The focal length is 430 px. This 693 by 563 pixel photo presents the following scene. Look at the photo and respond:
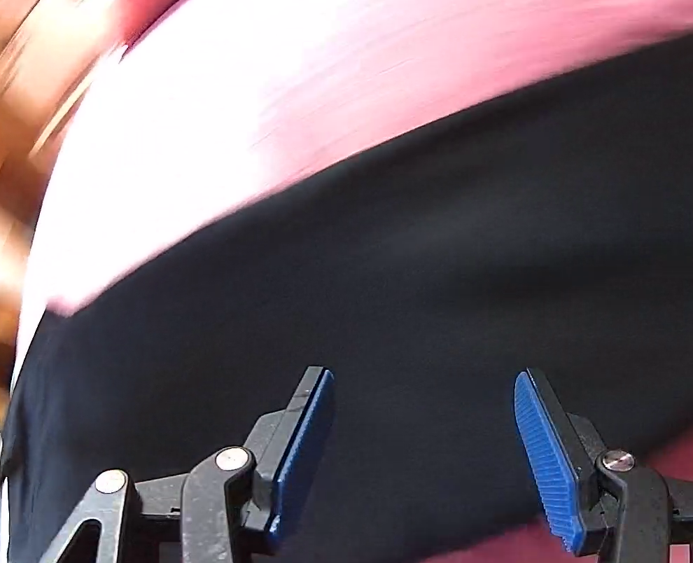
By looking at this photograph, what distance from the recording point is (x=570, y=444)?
7.4 centimetres

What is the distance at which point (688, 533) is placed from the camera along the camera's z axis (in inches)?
1.98

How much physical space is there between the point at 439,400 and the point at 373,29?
0.263m

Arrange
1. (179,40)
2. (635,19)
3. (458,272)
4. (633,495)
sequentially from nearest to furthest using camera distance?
(633,495) → (458,272) → (635,19) → (179,40)

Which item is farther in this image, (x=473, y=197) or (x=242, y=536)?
(x=473, y=197)

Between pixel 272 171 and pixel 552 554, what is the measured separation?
241mm

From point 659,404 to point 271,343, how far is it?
0.132 metres

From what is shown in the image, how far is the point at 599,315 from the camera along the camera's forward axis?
10.7 centimetres

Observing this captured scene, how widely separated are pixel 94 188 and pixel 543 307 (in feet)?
1.716

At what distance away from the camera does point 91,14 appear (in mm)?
1265

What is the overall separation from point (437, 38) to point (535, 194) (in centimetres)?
16.0

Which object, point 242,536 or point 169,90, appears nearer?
point 242,536

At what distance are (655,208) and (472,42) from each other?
0.530 feet

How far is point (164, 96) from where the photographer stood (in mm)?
455

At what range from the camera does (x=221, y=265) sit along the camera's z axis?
0.608 ft

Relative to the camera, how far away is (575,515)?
0.196 feet

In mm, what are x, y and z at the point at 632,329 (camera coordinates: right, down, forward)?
(78, 14, 100)

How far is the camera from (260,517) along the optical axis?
0.068 meters

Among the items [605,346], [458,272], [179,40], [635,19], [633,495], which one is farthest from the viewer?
[179,40]

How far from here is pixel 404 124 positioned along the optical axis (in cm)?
21.1

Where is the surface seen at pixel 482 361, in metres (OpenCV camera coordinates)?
(0.039, 0.024, 0.121)

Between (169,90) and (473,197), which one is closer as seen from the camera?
(473,197)

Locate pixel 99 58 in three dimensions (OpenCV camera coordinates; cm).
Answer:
(-109.0, -89.6, 142.4)
